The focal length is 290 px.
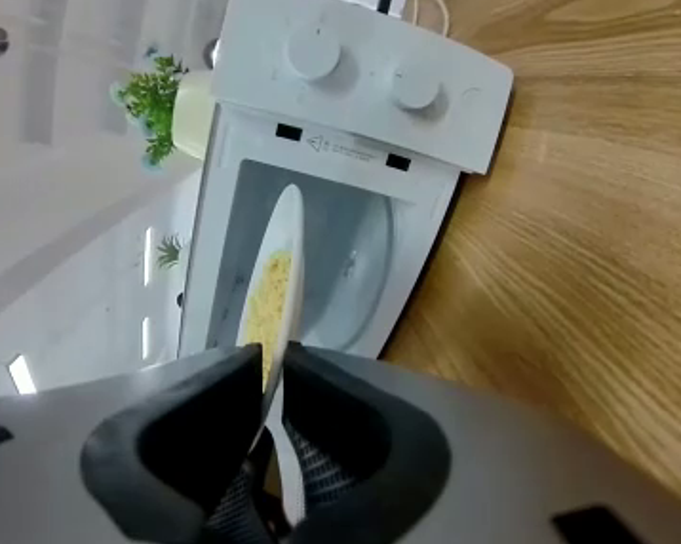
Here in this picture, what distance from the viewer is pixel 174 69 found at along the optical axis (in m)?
0.259

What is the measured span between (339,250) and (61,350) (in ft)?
13.845

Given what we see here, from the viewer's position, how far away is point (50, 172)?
5.185 feet

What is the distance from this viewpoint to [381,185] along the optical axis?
25.8cm

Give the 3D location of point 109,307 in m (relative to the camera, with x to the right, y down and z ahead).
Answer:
(-3.300, 0.689, 3.433)

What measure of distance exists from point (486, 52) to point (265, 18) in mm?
245

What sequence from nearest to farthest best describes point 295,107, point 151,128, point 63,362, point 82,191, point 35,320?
point 295,107, point 151,128, point 82,191, point 35,320, point 63,362

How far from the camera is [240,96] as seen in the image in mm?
174

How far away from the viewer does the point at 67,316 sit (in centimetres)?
264.8

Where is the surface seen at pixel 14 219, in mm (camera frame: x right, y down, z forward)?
(-1960, -194, 1048)

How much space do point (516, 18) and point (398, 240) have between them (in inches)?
10.07

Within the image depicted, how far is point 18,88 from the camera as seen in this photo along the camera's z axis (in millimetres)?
1170

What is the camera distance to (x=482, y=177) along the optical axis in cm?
26.0

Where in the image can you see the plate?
(278,303)

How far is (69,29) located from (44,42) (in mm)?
338

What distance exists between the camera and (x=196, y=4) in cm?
286.1

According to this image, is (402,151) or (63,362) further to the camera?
(63,362)

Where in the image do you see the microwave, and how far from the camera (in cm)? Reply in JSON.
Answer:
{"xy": [333, 170], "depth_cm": 24.4}
